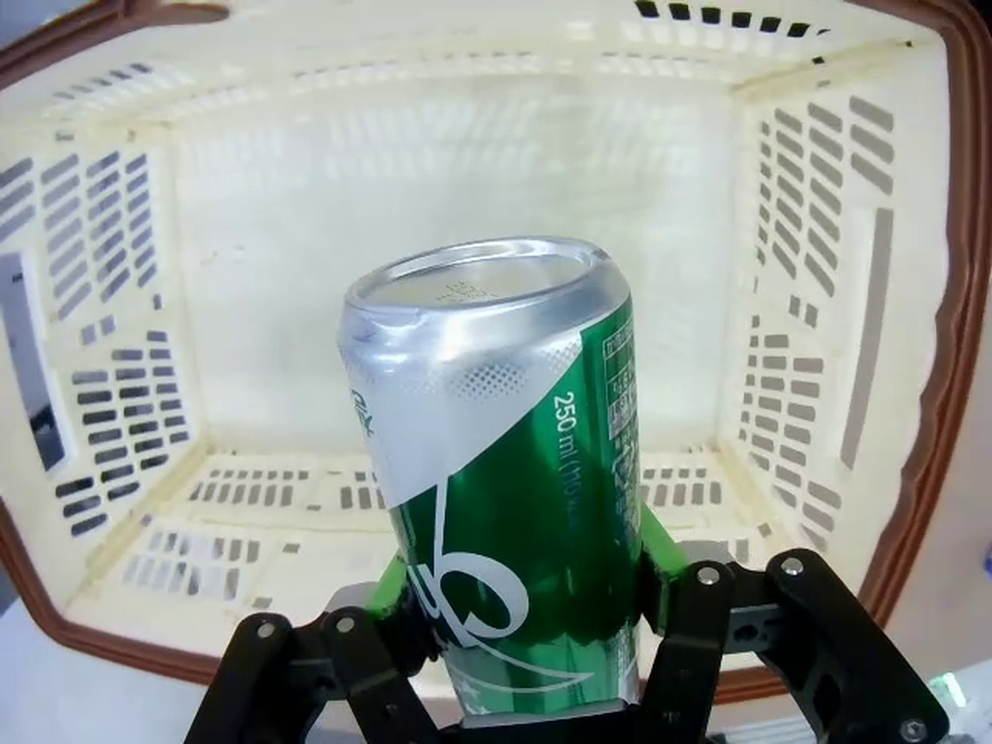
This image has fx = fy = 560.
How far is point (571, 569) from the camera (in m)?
0.098
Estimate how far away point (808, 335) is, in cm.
23.2
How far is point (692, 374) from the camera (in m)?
0.343
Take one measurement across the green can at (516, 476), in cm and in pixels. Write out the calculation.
Physical size ≈ 4.7 cm
Endpoints: (380, 482), (637, 471)
Size in pixels = sqrt((637 - 380)^2 + (482 - 471)^2) = 257 px
